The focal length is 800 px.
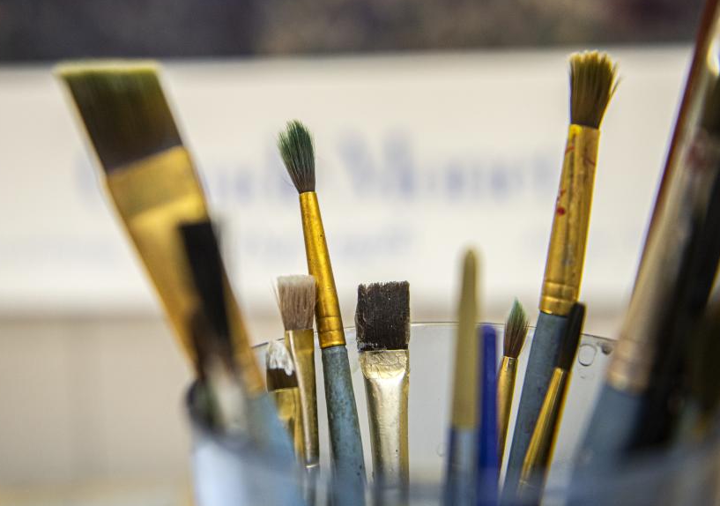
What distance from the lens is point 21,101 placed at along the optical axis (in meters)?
0.55

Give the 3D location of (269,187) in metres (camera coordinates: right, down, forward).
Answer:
(-0.06, -0.05, 0.56)

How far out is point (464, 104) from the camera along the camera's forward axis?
552mm

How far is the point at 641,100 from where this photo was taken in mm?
546

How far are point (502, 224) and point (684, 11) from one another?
0.19 meters

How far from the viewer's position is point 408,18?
0.54 meters

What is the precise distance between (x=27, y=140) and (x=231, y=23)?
161mm

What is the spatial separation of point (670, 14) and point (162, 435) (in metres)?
0.49

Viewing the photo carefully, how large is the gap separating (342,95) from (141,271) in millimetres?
191

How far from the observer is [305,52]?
1.82 feet

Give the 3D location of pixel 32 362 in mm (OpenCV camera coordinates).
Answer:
(-248, 83, 608)

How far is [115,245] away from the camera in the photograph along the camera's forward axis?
22.6 inches

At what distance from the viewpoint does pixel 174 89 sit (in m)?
0.55

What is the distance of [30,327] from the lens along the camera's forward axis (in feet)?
1.98

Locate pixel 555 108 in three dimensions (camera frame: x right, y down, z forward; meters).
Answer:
(0.14, -0.10, 0.55)

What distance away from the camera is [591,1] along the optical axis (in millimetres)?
539

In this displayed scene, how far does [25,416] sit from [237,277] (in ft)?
0.69
